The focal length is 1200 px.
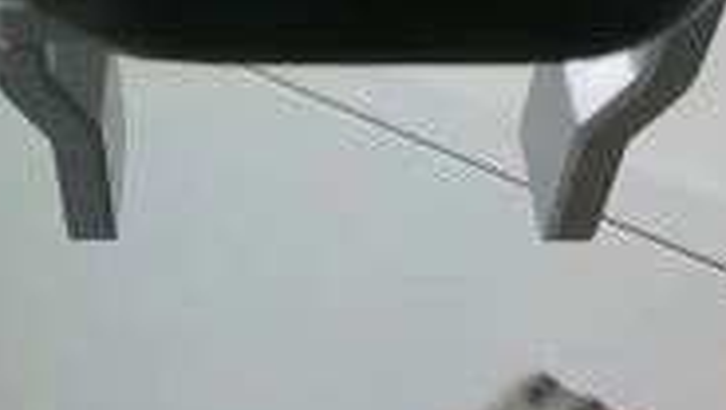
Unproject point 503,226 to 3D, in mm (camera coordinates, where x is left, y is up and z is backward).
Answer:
(-140, -21, -1233)

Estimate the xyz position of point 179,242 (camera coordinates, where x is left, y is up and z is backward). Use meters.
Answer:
(0.213, -0.044, -1.386)

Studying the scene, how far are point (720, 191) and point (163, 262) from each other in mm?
633

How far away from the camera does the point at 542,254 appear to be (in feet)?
4.00

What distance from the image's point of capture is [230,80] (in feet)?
4.39

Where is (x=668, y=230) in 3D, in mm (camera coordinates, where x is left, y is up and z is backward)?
(-293, -24, -1198)

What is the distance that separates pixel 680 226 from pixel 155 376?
0.62 m

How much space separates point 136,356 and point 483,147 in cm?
49.6

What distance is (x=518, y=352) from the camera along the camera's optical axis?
4.075ft

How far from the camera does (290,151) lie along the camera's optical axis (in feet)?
4.33

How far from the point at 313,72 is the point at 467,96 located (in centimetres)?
17.1

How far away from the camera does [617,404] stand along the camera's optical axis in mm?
1209

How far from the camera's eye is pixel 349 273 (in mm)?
1306

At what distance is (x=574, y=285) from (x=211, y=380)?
44.0cm

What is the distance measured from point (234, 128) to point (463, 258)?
298mm

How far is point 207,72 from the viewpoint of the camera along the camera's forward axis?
4.424 feet

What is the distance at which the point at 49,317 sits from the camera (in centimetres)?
147.2

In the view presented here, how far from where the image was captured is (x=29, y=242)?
1.47 m
